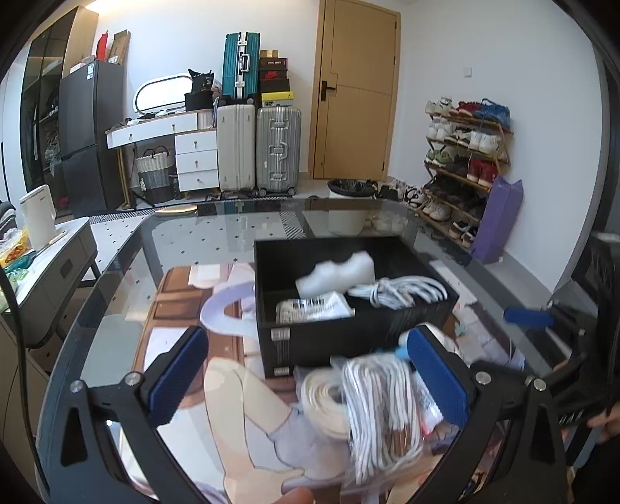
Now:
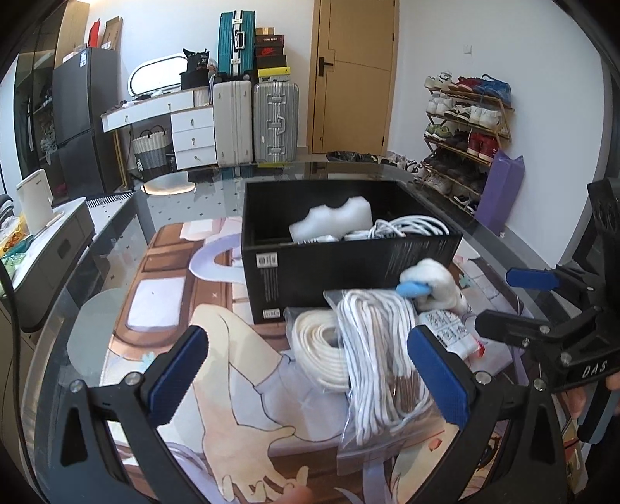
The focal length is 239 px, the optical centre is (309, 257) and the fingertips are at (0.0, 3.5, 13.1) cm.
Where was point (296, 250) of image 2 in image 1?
[306, 326]
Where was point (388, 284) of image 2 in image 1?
[387, 346]
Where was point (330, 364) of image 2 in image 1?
[334, 418]
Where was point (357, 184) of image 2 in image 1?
[361, 240]
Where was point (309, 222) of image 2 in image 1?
[314, 278]
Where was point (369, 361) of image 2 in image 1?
[369, 421]
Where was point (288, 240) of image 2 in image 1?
[295, 297]
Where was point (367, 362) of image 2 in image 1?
[366, 421]
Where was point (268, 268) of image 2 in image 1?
[281, 341]
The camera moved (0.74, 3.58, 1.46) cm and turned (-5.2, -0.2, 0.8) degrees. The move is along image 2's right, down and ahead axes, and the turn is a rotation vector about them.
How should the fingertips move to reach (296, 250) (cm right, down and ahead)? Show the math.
In image 1: (306, 326)
Lens distortion: small
Without the rotation = (306, 326) rotated by (5.2, 0.2, -0.8) degrees = (308, 303)
Shift in y = 303 - 250 = 53 px
Pixels from centre = 303 - 257 = 46 px
Depth = (focal length · move down - pixels from centre · move ahead) / shift = (239 · 3.58 - 46 · 1.46) / 53 = (855.62 - 67.16) / 53 = 788.46 / 53 = 14.9 cm
Right of the camera = (x - centre x) · depth / focal length = (296 - 309) · 14.9 / 239 = -0.8 cm
Down from the camera = (y - centre y) · depth / focal length = (250 - 257) · 14.9 / 239 = -0.4 cm
Offset = (right, down, depth) - fingertips = (-0.8, -0.4, 14.9) - (0.0, 3.5, 13.1) = (-0.8, -3.9, 1.8) cm
Between the fingers? no
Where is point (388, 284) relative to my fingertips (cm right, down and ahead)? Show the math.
In image 1: (387, 346)
Lens distortion: too large to triangulate
Depth ≈ 18.2 cm
Right of the camera ≈ 6.3 cm
Down from the camera ≈ 2.1 cm
Offset = (right, down, depth) - fingertips = (6.3, 2.1, 18.2) - (0.0, 3.5, 13.1) = (6.3, -1.4, 5.1) cm
Between the fingers? no
